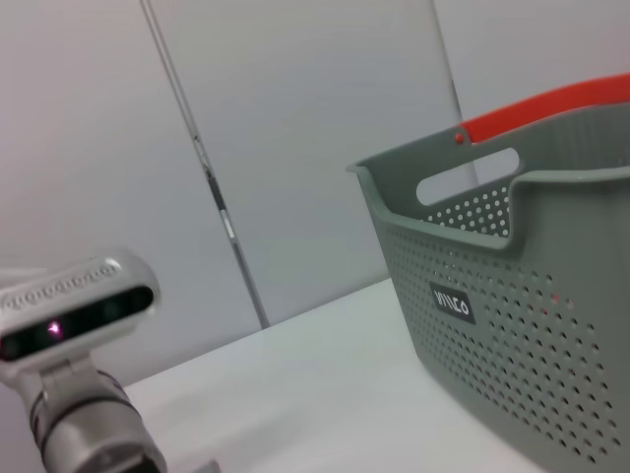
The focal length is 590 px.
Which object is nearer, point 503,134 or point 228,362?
point 503,134

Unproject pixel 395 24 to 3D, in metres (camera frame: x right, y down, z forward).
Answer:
(0.096, -0.280, 0.785)

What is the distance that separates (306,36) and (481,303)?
0.510 meters

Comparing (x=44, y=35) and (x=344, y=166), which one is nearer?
(x=44, y=35)

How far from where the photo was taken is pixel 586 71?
2.774 ft

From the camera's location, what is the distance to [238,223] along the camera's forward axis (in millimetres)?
782

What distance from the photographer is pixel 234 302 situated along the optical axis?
0.798m

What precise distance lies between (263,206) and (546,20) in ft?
1.513

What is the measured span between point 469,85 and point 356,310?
0.349 m

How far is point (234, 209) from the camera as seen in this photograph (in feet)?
2.550

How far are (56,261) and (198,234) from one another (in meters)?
0.173

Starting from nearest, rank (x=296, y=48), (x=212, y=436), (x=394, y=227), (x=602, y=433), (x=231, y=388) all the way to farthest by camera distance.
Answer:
(x=602, y=433), (x=394, y=227), (x=212, y=436), (x=231, y=388), (x=296, y=48)

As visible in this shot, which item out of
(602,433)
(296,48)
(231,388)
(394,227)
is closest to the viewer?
(602,433)

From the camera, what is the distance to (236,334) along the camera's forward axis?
0.804m

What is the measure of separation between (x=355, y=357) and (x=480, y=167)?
383 mm

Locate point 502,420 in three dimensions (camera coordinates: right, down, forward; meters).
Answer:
(0.118, 0.119, 0.393)

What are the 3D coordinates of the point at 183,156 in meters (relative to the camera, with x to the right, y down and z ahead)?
(-0.173, -0.103, 0.749)

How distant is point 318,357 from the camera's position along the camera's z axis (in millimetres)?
654

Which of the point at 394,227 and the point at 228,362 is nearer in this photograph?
the point at 394,227

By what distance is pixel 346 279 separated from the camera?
83.0 centimetres

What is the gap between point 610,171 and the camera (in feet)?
0.766

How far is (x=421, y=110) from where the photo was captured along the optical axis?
818 mm

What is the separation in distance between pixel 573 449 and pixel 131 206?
584 millimetres
